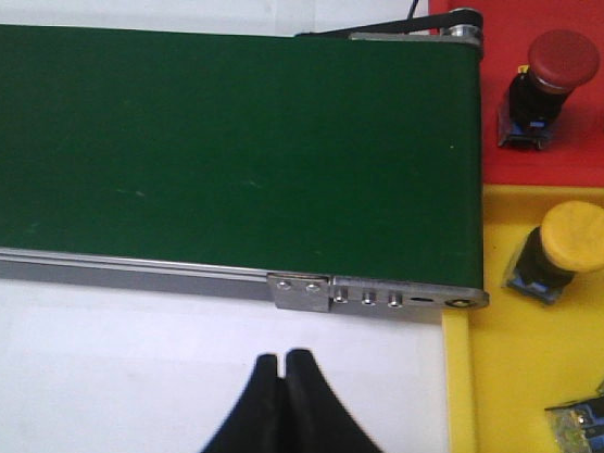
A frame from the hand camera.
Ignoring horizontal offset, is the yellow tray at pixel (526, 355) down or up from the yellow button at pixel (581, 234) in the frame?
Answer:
down
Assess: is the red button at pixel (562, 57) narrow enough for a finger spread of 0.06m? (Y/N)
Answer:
Y
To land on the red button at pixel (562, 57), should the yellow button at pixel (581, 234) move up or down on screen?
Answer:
up
